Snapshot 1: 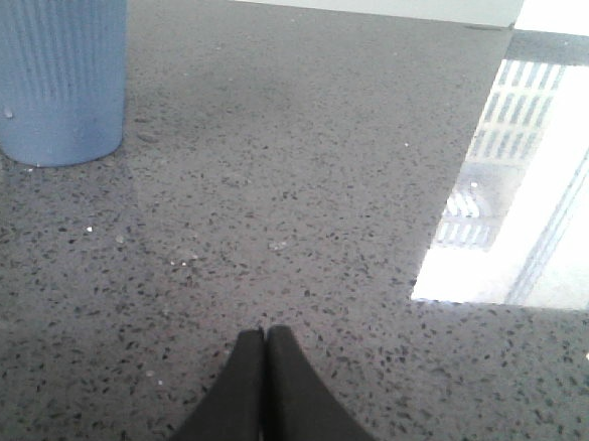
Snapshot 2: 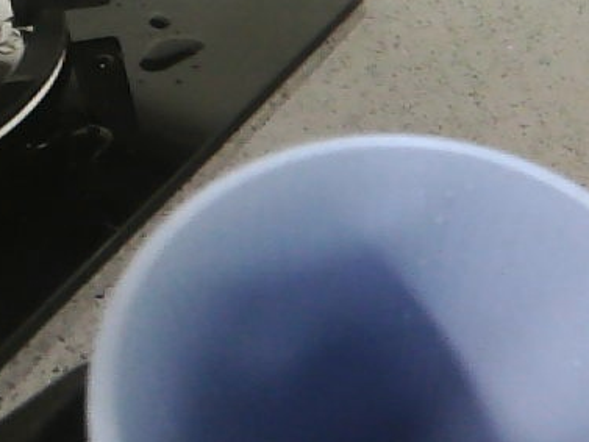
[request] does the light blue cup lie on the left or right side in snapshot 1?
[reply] left
